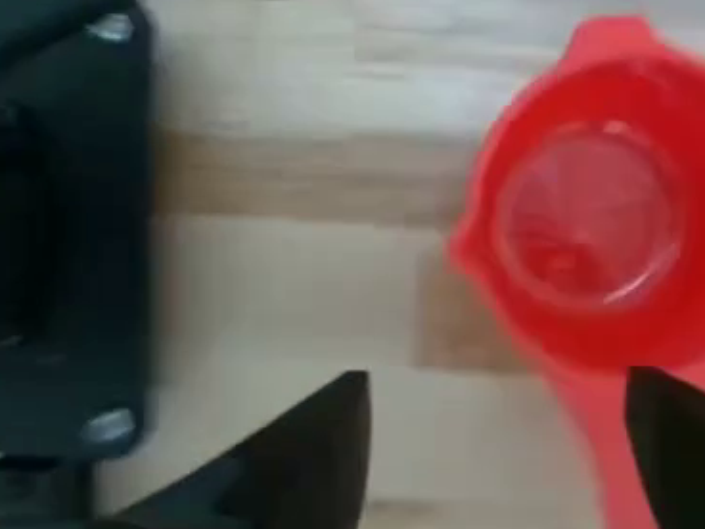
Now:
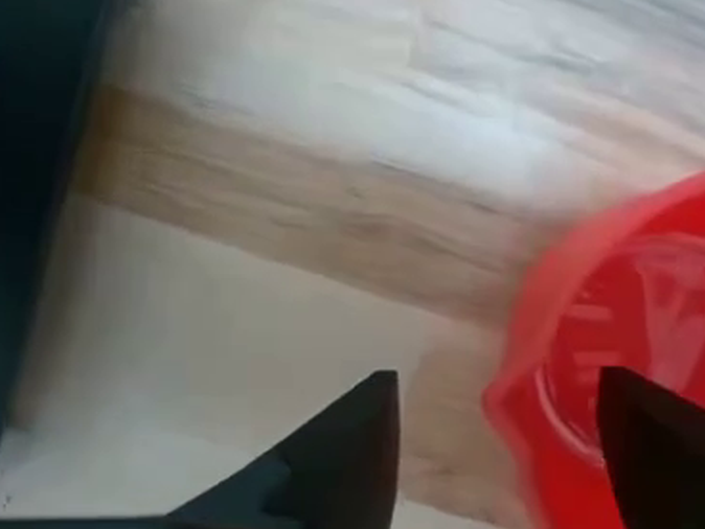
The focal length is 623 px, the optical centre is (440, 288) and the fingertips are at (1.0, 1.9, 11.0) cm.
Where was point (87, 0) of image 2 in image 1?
[134, 78]
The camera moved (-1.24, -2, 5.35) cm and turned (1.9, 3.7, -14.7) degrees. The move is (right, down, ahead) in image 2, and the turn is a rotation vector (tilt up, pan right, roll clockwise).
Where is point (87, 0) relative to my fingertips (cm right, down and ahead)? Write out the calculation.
In image 1: (134, 78)
Lens distortion: small
Corrected for the turn = (134, 78) rotated by (-1.9, -3.7, 14.7) degrees = (150, 17)
Parallax in x = 150 - 87 = 63 px
Pixels from centre = 150 - 440 = -290 px
Depth = (focal length · move right - pixels from centre · move ahead) / parallax = (623 · (-1.24) - (-290) · 5.35) / 63 = (-772.52 - (-1551.5)) / 63 = 778.98 / 63 = 12.4 cm
Right of the camera ≈ -7.2 cm
Down from the camera ≈ -5.8 cm
From the fingertips = (right, down, depth) - fingertips = (-7.2, -5.8, 12.4) - (1.0, 1.9, 11.0) = (-8.2, -7.7, 1.4) cm
Would closing now pinch that exact spot? no
